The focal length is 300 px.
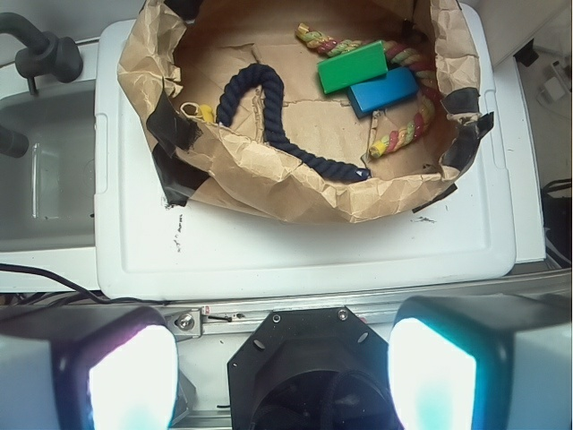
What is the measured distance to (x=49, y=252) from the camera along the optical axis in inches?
11.77

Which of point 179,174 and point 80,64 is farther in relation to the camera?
point 80,64

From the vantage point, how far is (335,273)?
282 mm

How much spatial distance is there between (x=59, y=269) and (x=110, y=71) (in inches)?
8.56

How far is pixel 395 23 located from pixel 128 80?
0.267 m

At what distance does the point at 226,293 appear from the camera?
28.4 cm

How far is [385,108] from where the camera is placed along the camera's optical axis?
0.289 m

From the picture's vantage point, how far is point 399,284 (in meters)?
0.279

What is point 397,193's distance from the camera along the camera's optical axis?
0.180 metres

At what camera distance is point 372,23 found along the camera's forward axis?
29.4 cm

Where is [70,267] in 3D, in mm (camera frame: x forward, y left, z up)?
(296, 210, -50)

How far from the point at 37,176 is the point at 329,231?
1.051 ft

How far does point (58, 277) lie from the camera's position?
285mm

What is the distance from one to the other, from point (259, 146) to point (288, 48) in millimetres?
185

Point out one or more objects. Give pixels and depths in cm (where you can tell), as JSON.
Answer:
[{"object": "duck", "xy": [200, 111]}, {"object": "white lid", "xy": [313, 252], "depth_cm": 28.4}]

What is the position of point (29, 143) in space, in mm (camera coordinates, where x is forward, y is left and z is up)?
(310, 272, 85)
